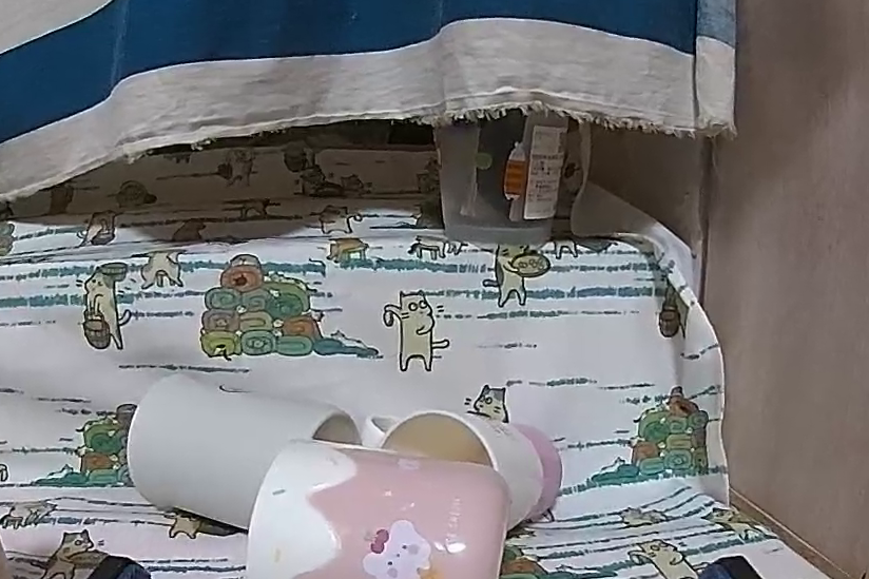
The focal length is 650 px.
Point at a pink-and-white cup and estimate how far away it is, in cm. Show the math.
Pixel: (377, 548)
Opposite edges: (249, 533), (499, 569)
Size in the image = √((499 − 249)² + (569 − 533)²) = 253 px
Actual size ≈ 9.3 cm
Distance from the camera = focal length × actual size ÷ size in the image = 650 × 9.3 ÷ 253 = 23.9 cm
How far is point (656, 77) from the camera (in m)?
0.341
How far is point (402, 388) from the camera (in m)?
0.420
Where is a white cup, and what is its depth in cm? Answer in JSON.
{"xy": [201, 444], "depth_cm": 32.5}
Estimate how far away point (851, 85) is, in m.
0.267
